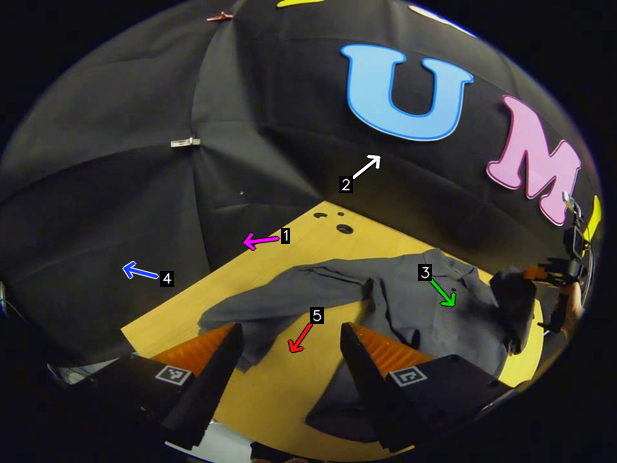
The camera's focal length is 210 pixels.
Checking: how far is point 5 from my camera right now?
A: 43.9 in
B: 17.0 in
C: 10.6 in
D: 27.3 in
C
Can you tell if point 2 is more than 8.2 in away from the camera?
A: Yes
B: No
A
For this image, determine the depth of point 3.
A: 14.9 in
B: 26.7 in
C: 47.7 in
A
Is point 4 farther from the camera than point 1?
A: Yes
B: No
B
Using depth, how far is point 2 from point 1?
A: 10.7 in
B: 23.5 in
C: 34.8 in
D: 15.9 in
B
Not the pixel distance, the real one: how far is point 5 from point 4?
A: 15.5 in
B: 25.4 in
B
